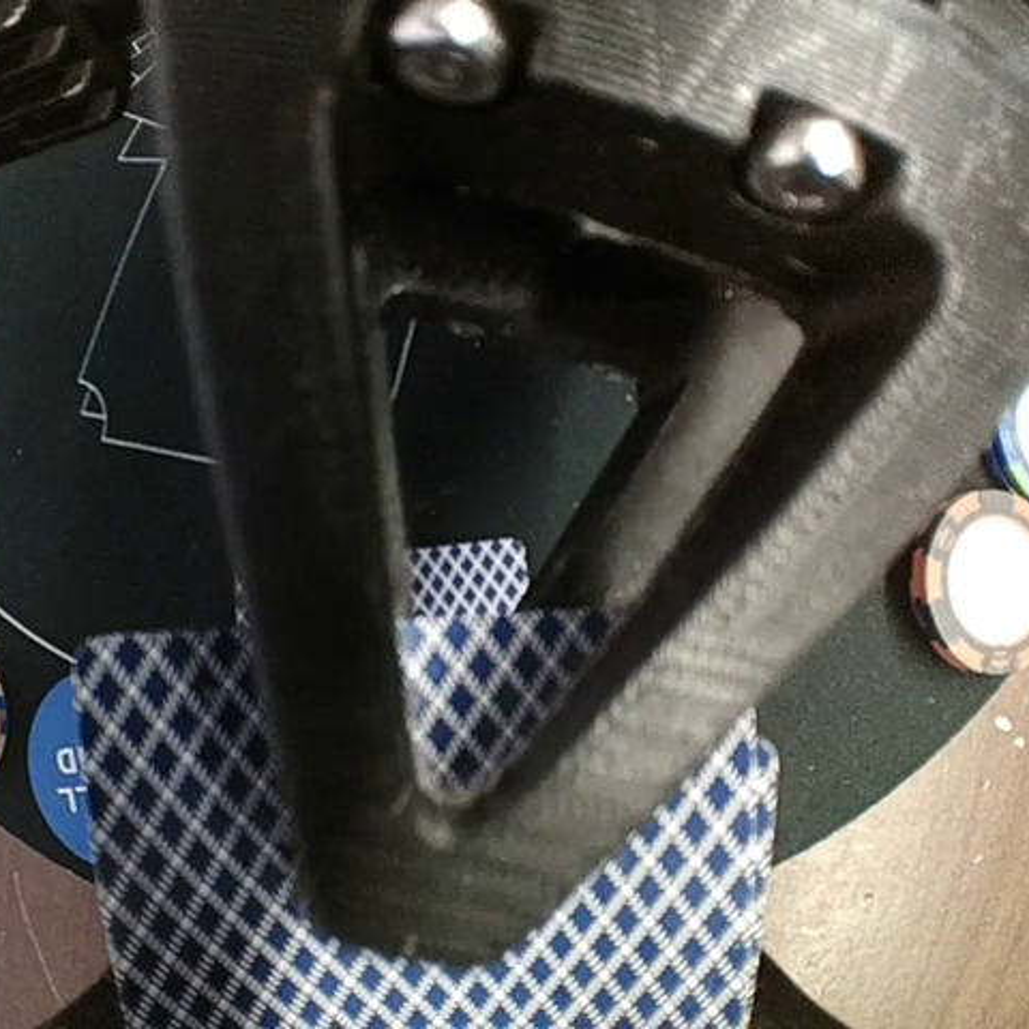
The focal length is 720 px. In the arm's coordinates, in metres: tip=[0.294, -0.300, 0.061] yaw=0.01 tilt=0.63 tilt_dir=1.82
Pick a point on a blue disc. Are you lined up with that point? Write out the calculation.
Blue disc: at (58, 781)
Spot straight below the gripper: (444, 910)
Gap right in the image ≈ -0.101 m
Gap up in the image ≈ 0.004 m
Image right, in the arm's axes = (cos(yaw), sin(yaw)) = (cos(0.01), sin(0.01)) = (1.000, 0.010)
Image up, in the arm's axes = (-sin(yaw), cos(yaw)) = (-0.010, 1.000)
Move = gap right × image right + gap up × image up = -0.101 × (1.000, 0.010) + 0.004 × (-0.010, 1.000) = (-0.101, 0.003) m
Target = tip + move = (0.294, -0.300) + (-0.101, 0.003) = (0.193, -0.297) m
Distance to move = √((-0.101)² + 0.003²) = 0.101 m
Lined up (within 0.02 m)? 0.101 ≥ 0.02, so no
